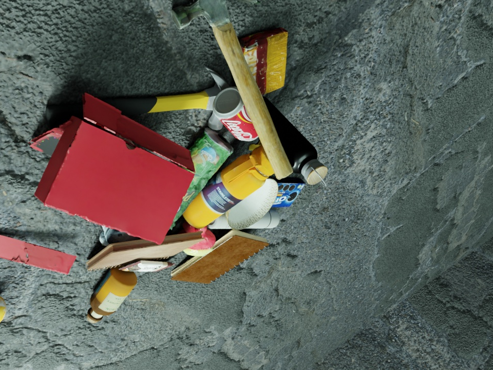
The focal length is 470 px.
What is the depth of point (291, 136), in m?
0.855
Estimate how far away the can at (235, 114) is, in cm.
84.8
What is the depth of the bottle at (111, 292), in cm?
108.1
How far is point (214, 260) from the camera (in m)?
1.210
